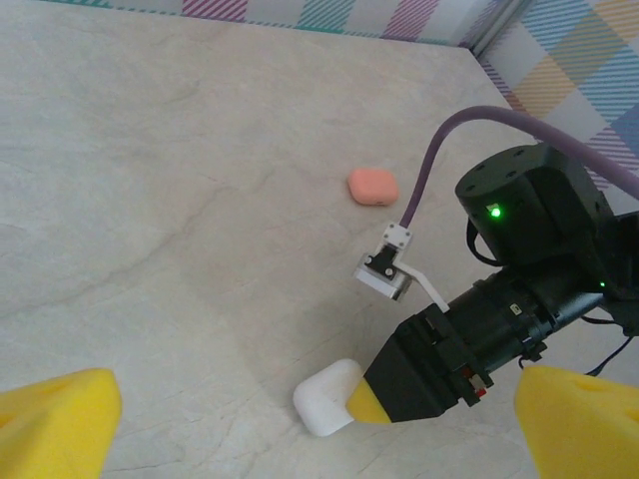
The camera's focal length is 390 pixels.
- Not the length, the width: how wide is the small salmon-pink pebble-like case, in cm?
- 5.9 cm
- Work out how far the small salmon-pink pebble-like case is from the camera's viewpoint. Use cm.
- 44.5 cm
